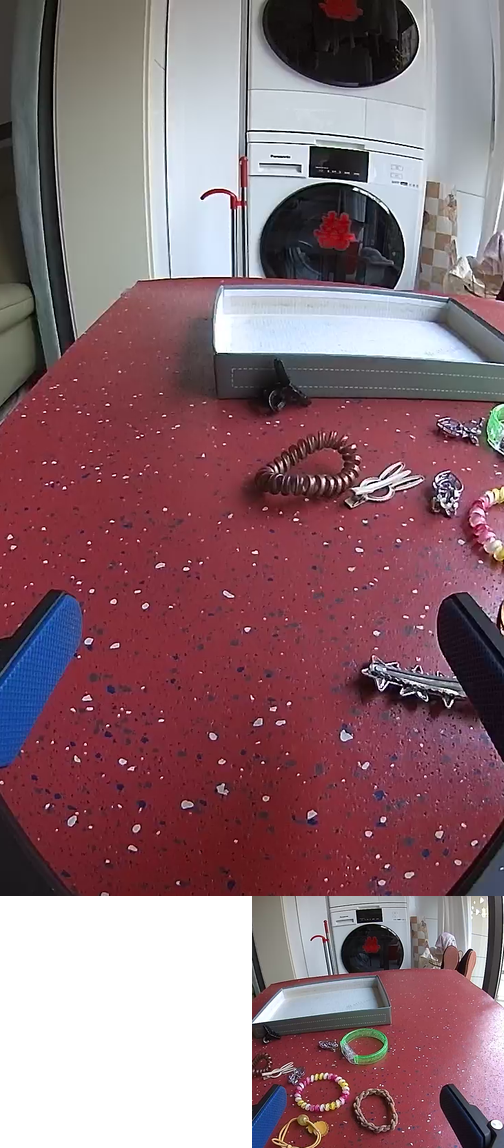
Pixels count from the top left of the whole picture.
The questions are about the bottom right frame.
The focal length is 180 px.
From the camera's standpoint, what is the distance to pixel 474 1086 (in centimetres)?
21.1

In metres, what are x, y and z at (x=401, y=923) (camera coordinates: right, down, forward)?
(0.199, -0.779, 1.279)

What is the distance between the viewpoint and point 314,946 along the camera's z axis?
1339mm

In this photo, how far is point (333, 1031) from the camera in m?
0.339

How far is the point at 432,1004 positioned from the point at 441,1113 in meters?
0.284

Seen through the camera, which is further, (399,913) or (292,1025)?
(399,913)

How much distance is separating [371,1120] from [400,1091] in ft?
0.174

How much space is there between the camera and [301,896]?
1.100 meters

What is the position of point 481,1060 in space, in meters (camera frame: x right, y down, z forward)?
(0.166, 0.058, 0.251)

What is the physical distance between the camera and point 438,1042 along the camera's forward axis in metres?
0.297

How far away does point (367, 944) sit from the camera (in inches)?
52.76

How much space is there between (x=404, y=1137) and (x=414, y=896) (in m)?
1.684

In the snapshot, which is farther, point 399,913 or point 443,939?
point 399,913

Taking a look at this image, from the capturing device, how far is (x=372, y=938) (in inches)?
51.87

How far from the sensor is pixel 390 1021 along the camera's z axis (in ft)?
1.132

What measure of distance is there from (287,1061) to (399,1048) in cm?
18.6

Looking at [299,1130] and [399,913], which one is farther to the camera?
[399,913]
